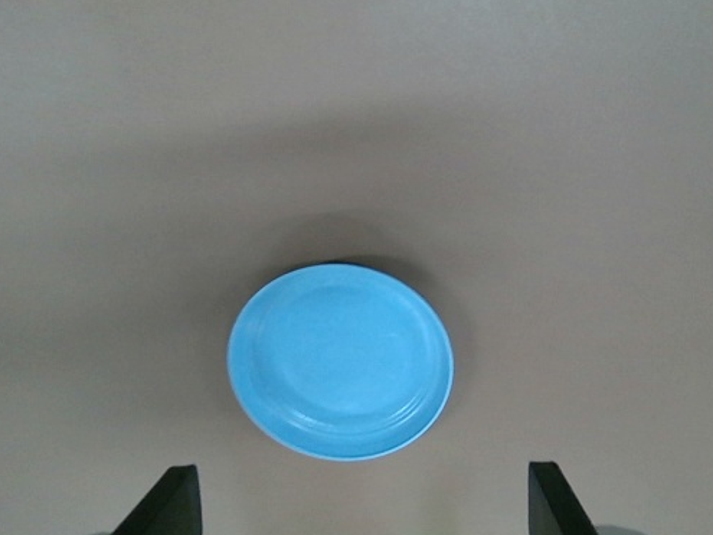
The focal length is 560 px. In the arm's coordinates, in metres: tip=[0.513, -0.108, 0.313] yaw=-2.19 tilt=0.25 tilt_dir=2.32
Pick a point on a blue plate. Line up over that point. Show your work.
Blue plate: at (342, 361)
Going straight down, the gripper lands at: (402, 207)
Gap right in the picture: about -0.057 m
Gap up in the picture: about -0.142 m
Picture right, in the arm's axes = (cos(yaw), sin(yaw)) = (cos(-2.19), sin(-2.19)) = (-0.580, -0.814)
Picture up, in the arm's axes = (-sin(yaw), cos(yaw)) = (0.814, -0.580)
Move = gap right * picture right + gap up * picture up = -0.057 * (-0.580, -0.814) + (-0.142) * (0.814, -0.580) = (-0.083, 0.129) m
Target = tip + move = (0.513, -0.108) + (-0.083, 0.129) = (0.430, 0.021) m
Distance to move = sqrt((-0.083)^2 + 0.129^2) = 0.153 m
Lined up already (within 0.02 m)? 0.153 >= 0.02, so no
